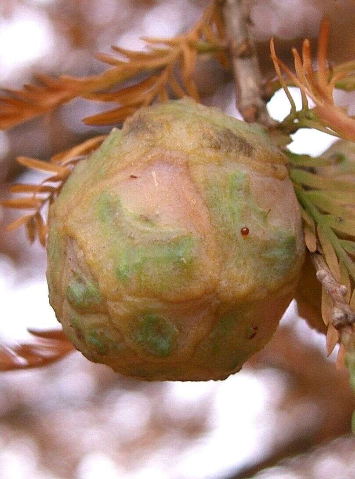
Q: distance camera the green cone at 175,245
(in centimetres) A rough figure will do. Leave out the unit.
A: 8
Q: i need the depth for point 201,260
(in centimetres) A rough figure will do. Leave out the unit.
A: 8
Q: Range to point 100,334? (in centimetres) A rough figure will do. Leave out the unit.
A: 9
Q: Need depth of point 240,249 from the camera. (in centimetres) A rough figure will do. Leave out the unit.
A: 9
